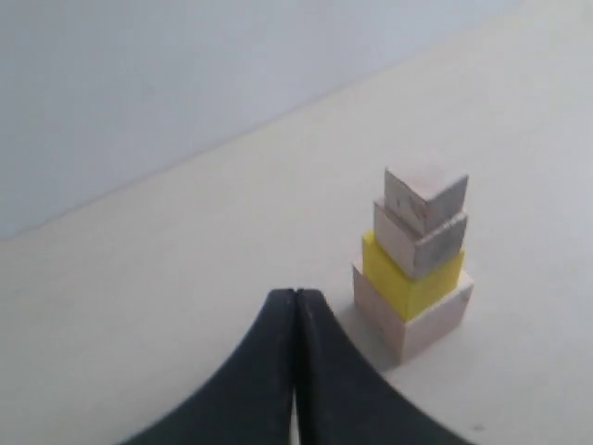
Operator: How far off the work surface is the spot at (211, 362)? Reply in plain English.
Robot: Measured up from the work surface, the spot at (211, 362) is at 0.0 centimeters.
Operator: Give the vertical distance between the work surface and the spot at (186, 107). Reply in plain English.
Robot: The spot at (186, 107) is 8.7 centimeters above the work surface.
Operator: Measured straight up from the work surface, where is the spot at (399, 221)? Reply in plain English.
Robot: Measured up from the work surface, the spot at (399, 221) is at 18.4 centimeters.
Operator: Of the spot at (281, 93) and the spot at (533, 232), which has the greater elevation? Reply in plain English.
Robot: Of the spot at (281, 93) and the spot at (533, 232), the spot at (281, 93) is higher.
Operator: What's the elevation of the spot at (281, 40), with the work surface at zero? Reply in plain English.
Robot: Measured up from the work surface, the spot at (281, 40) is at 12.8 centimeters.
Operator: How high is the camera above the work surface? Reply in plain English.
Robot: The lens's height over the work surface is 46.2 centimeters.
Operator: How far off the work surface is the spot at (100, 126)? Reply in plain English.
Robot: The spot at (100, 126) is 11.0 centimeters above the work surface.
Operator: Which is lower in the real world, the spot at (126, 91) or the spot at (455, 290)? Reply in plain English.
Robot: Of the spot at (126, 91) and the spot at (455, 290), the spot at (455, 290) is lower.
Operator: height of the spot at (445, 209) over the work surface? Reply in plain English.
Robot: Measured up from the work surface, the spot at (445, 209) is at 20.4 centimeters.
